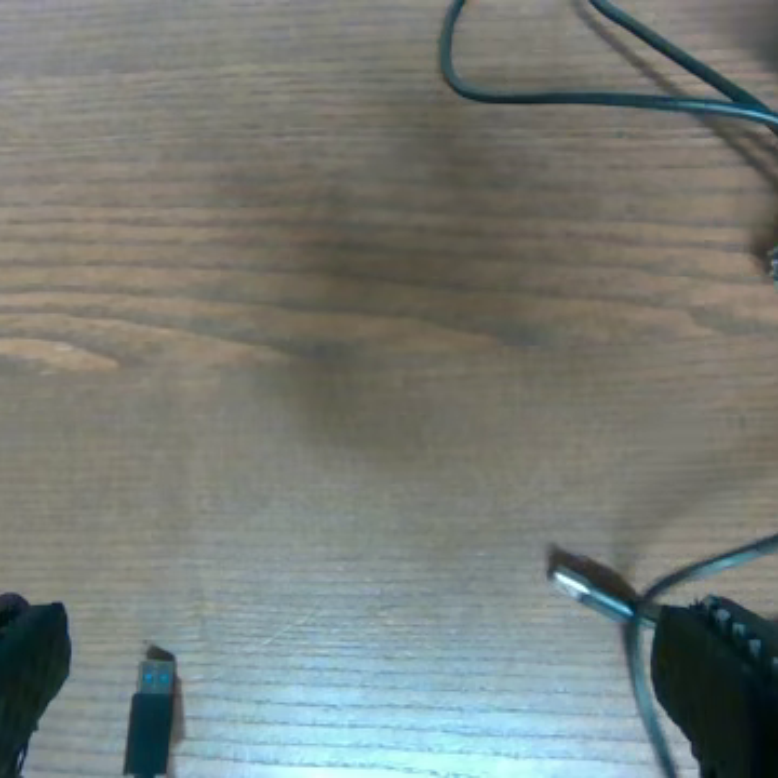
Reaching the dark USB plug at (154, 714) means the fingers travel eight centimetres left, fifteen centimetres down and eleven centimetres forward.
